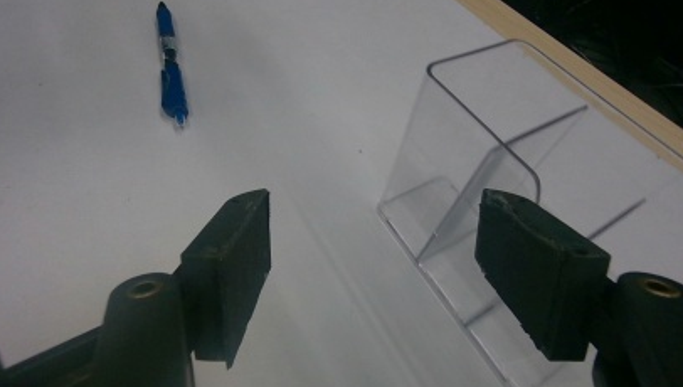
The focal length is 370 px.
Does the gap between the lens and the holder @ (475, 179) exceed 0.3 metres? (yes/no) No
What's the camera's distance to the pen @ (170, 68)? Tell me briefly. The estimated depth of the pen @ (170, 68) from the camera is 0.263 metres.
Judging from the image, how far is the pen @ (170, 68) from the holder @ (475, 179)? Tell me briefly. distance from the pen @ (170, 68) to the holder @ (475, 179) is roughly 0.230 metres
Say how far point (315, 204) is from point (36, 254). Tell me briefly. The distance of point (315, 204) from point (36, 254) is about 0.145 metres.
